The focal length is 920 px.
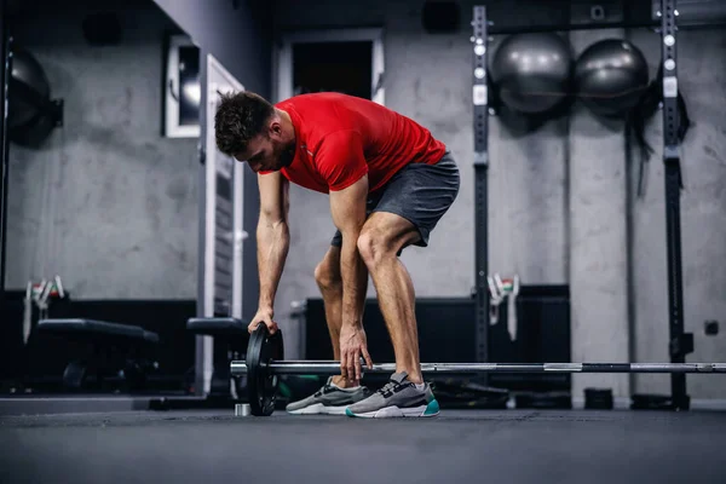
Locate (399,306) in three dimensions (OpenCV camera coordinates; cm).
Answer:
(10, 18, 253)

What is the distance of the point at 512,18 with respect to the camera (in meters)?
6.16

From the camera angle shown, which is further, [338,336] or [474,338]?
[474,338]

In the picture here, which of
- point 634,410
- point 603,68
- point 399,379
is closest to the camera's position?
point 399,379

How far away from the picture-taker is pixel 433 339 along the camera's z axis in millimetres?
5441

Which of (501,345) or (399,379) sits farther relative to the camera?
(501,345)

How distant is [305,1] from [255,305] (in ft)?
7.02

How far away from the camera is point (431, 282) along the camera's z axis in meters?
6.09

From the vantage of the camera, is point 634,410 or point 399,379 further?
point 634,410

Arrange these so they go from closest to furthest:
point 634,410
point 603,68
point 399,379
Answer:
point 399,379, point 634,410, point 603,68

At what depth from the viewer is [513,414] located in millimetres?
3303

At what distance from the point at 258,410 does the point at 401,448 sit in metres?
1.22

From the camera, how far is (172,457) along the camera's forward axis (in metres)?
1.32

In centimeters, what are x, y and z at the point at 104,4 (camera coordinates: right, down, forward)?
(-128, -118, 454)

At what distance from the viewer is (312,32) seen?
6.40 meters

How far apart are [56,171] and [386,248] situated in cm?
243

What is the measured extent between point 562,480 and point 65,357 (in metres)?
3.58

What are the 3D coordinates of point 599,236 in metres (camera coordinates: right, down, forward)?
(1.50, -0.03, 5.82)

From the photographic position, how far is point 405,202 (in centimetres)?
262

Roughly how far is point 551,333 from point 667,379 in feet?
3.07

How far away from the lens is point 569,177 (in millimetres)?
5996

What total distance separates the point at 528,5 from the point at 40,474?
5570mm

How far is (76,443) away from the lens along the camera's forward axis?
5.05ft
